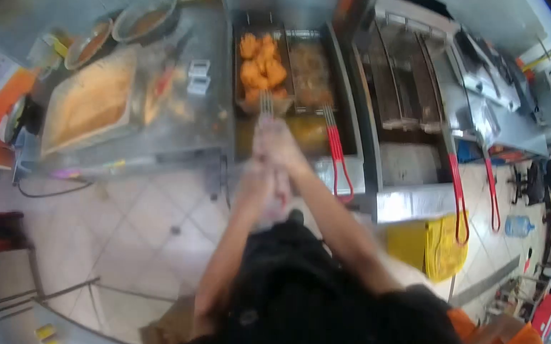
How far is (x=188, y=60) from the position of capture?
27.47 inches

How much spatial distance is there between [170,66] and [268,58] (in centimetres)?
38.4

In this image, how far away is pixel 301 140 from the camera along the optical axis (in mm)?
677

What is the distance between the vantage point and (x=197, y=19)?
0.764 metres

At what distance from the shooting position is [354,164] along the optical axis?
63.1 centimetres

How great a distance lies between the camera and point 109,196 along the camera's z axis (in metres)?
1.399

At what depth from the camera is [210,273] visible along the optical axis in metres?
0.350

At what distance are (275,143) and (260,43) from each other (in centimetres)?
43.6

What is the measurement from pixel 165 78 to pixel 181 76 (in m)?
0.069

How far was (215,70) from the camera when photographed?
0.681m

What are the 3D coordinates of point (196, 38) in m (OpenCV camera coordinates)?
(-0.304, -0.543, 0.719)

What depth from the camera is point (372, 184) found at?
61.2cm

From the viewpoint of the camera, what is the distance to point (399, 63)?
0.664 m

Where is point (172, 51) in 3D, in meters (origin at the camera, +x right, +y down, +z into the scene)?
(-0.397, -0.486, 0.709)

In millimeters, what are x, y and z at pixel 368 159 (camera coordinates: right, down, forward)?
(283, -41, 629)

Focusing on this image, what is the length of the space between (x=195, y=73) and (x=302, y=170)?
0.560m
